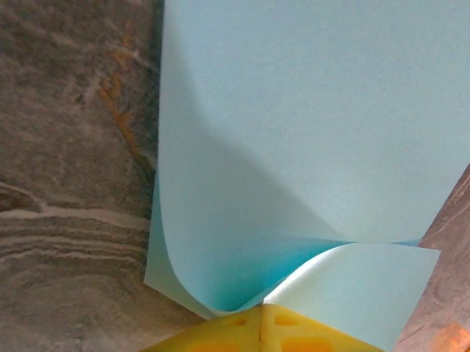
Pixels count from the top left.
wrist-cam vertical offset from the tool axis to the paper located at 315,125 (metres):
up 0.06
lateral correction for the paper located at 315,125:
right
the paper located at 315,125 depth estimate (metres):
0.07
